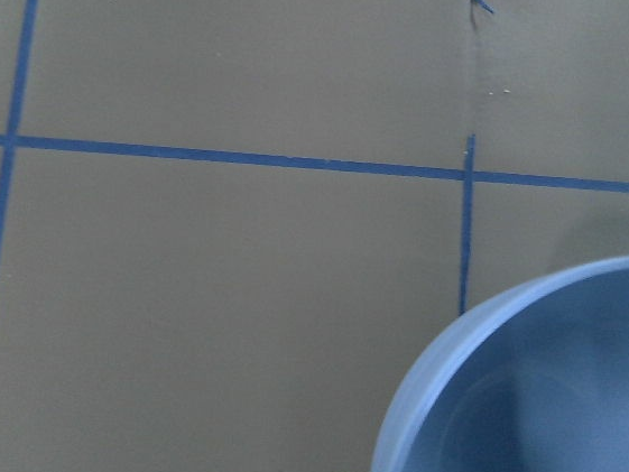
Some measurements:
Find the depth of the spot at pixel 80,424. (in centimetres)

The camera is 41.4 centimetres from the spot at pixel 80,424.

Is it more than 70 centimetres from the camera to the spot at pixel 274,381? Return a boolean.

False

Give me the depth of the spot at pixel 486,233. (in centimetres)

The camera is 46.5 centimetres from the spot at pixel 486,233.

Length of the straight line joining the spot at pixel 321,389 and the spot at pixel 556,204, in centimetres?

27.3 centimetres or so.

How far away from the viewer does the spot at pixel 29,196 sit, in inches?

It's roughly 16.5 inches from the lens.

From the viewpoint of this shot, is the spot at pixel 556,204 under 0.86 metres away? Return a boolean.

True

